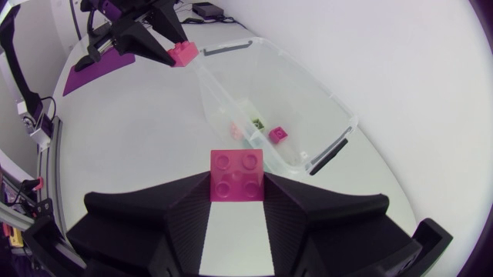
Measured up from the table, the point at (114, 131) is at 0 centimeters.
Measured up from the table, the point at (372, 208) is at 30 centimeters.
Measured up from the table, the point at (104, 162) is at 0 centimeters.
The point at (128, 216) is 29 centimeters above the table.
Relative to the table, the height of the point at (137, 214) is 30 centimeters.
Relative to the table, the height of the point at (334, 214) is 30 centimeters.
